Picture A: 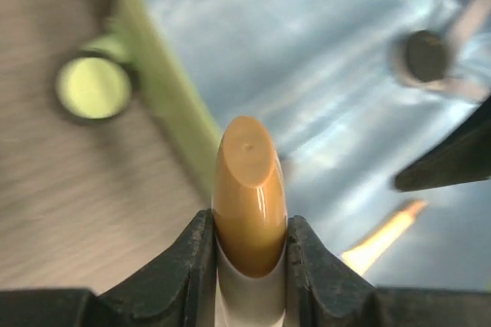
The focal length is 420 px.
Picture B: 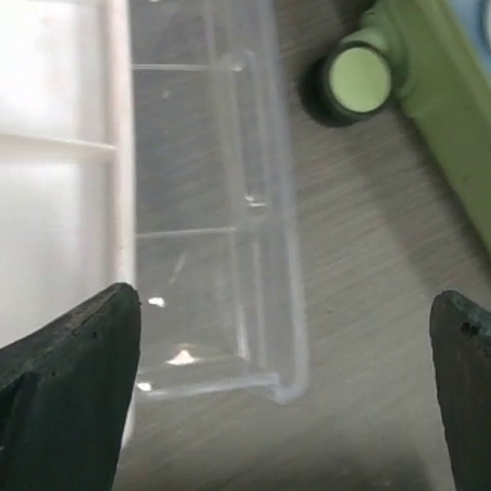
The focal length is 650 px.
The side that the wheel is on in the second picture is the right.
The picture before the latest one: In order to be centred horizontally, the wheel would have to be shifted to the right.
